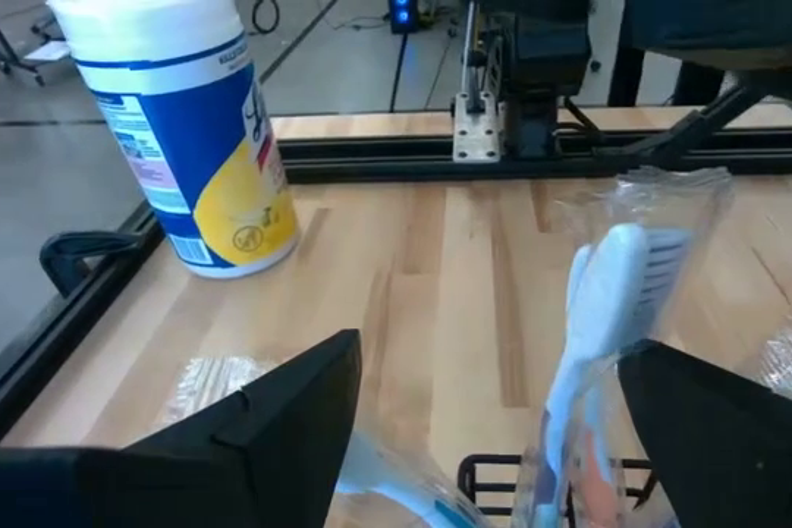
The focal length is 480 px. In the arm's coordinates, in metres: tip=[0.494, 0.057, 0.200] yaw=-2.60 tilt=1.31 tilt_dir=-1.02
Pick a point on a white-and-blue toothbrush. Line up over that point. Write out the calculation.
White-and-blue toothbrush: at (606, 317)
Spot straight below the gripper: below the image
Error right in the image: about 0.023 m
Error up in the image: about -0.006 m (measured in the arm's xy plane; from this camera angle, the point appears above the landing spot)
Image right, in the arm's axes = (cos(yaw), sin(yaw)) = (cos(-2.60), sin(-2.60)) = (-0.857, -0.516)
Image up, in the arm's axes = (-sin(yaw), cos(yaw)) = (0.516, -0.857)
Move = error right * image right + error up * image up = 0.023 * (-0.857, -0.516) + (-0.006) * (0.516, -0.857) = (-0.023, -0.007) m
Goal = tip + move = (0.494, 0.057) + (-0.023, -0.007) = (0.471, 0.050) m
Distance to move = sqrt((-0.023)^2 + (-0.007)^2) = 0.024 m
Lined up to begin with (within 0.02 m)? 0.024 >= 0.02, so no
